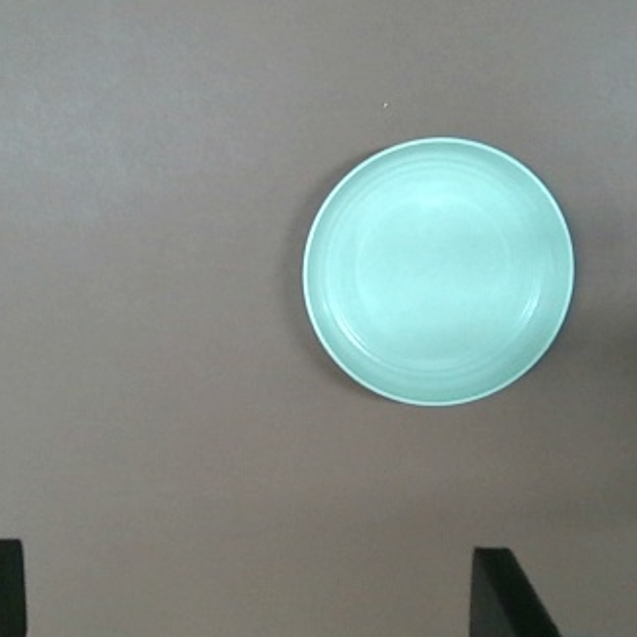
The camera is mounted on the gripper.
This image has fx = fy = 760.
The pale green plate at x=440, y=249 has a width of 184 millimeters.
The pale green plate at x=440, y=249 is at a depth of 536 millimeters.
